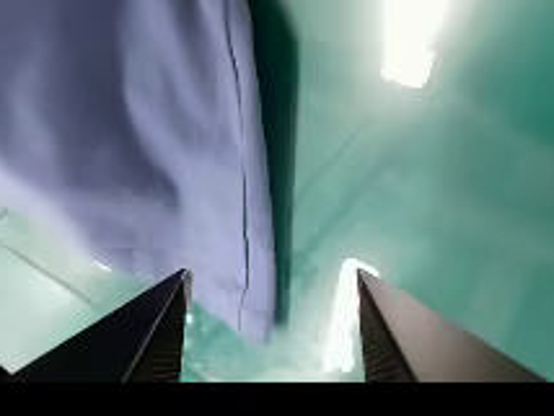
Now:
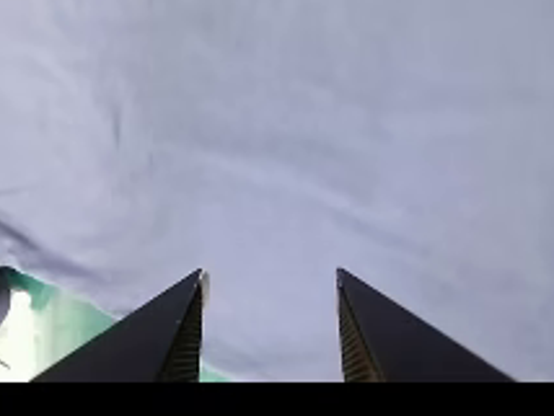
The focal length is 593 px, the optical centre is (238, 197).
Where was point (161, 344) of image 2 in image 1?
on the gripper
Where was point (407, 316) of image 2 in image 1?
on the gripper
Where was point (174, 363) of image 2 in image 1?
on the gripper
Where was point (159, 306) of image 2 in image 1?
on the gripper
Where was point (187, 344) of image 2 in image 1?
on the gripper
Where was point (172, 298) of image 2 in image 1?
on the gripper
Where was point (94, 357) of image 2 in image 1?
on the gripper
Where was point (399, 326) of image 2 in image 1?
on the gripper
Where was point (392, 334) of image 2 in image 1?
on the gripper
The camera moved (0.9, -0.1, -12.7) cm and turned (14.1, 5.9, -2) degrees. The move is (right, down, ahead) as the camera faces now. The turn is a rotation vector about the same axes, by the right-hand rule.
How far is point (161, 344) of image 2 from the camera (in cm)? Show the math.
In image 1: it moves with the camera, so can't triangulate
Depth by eye ≈ 12.0 cm
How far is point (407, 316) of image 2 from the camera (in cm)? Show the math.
In image 1: it moves with the camera, so can't triangulate
Depth by eye ≈ 13.8 cm
